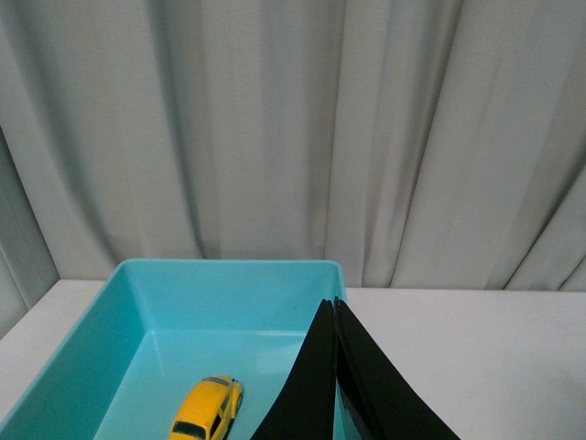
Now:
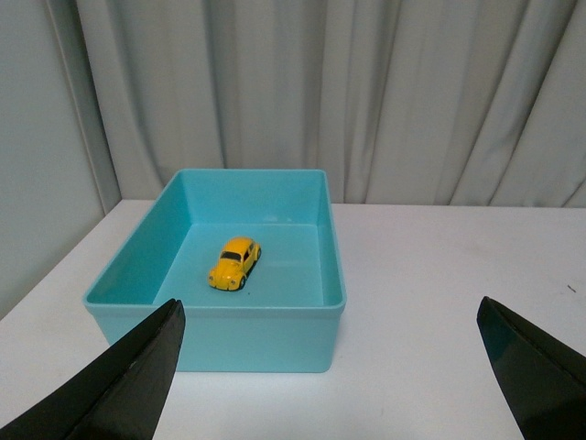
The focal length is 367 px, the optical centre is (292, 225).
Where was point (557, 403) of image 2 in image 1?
on the gripper
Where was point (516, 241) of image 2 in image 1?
hidden
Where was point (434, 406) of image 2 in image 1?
out of view
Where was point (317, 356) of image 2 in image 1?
hidden
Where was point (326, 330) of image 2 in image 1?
hidden
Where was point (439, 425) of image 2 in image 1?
out of view
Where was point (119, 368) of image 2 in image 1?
on the gripper
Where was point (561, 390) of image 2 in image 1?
on the gripper
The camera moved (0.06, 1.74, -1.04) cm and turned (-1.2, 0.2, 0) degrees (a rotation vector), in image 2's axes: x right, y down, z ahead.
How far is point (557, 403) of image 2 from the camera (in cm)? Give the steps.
Same point in image 1: it moves with the camera, so can't triangulate
Depth: about 7.5 cm
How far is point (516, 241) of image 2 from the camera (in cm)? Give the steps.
Same point in image 1: hidden, so can't triangulate
Depth: about 59.3 cm
